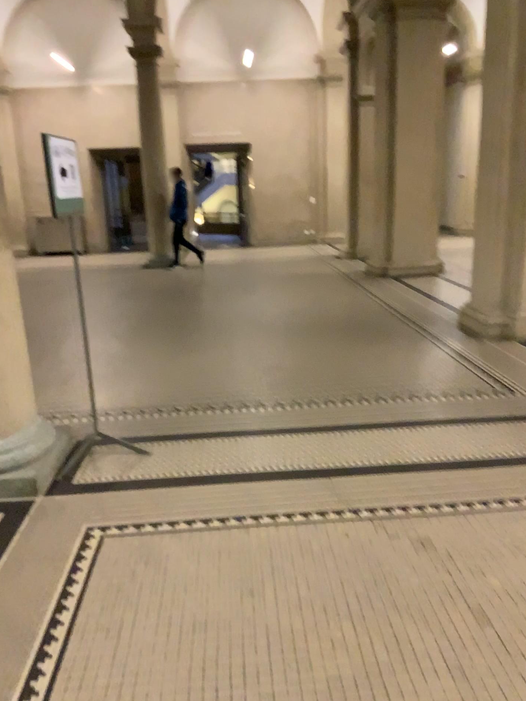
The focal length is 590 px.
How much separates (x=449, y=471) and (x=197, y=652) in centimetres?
181

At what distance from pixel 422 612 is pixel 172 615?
93 cm

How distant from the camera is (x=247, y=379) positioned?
494cm

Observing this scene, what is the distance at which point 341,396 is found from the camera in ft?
14.9

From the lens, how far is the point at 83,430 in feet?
13.1

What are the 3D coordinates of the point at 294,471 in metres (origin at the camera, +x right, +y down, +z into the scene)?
(0.18, 0.69, 3.37)

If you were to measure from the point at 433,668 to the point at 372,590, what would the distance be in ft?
1.35

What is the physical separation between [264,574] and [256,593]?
125 mm

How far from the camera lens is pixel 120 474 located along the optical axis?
3.36 metres

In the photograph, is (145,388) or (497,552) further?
(145,388)

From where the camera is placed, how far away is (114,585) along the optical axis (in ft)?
7.96

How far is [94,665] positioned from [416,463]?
2.05 m

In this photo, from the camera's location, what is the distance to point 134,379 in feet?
16.3

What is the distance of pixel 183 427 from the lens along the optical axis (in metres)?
4.06

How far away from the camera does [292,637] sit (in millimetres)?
2107

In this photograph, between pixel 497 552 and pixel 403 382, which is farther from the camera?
pixel 403 382

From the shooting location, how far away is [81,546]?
2.70 metres

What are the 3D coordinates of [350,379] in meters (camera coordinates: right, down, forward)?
(0.72, 0.24, 4.88)

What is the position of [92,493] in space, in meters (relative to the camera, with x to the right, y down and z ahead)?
(-0.90, 0.76, 3.15)

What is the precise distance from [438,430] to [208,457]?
150 cm
